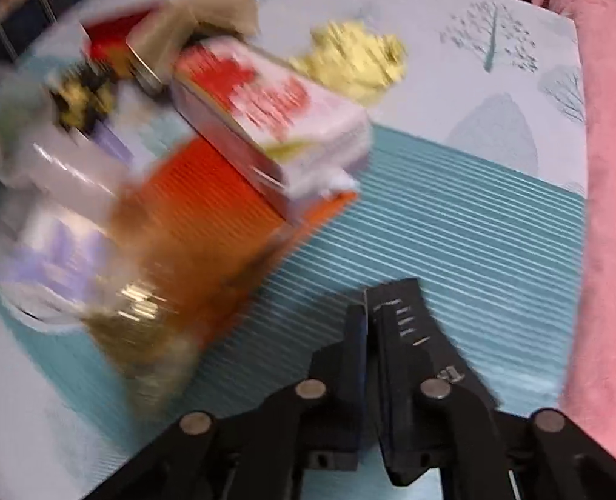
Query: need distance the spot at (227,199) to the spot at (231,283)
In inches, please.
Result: about 1.8 in
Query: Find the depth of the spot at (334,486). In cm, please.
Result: about 13.4 cm
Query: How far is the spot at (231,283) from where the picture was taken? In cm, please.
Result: about 15.8 cm
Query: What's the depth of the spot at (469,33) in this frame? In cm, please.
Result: about 24.8 cm
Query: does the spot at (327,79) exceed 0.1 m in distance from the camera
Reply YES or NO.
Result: YES
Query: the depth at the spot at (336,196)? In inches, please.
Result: about 6.9 in
